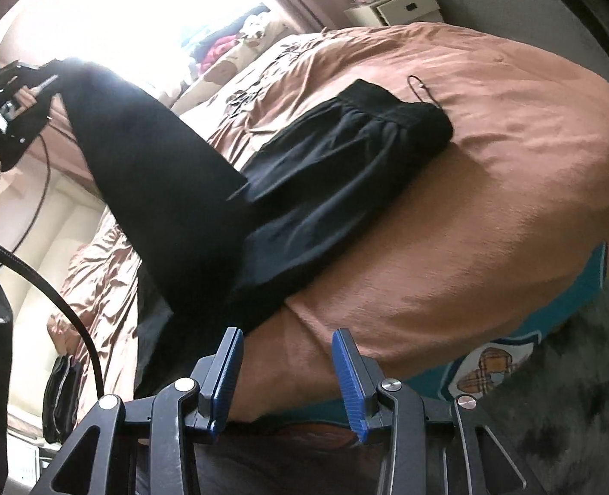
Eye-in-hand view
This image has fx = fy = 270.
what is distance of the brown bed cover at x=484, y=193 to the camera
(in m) I'd say 0.165 meters.
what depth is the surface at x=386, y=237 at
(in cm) About 19.8 centimeters.
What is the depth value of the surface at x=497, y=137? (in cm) Close to 17.8 centimeters.
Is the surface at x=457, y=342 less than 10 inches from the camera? yes
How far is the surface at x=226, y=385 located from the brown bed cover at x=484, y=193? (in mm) 202 millimeters
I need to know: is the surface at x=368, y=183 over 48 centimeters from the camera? no
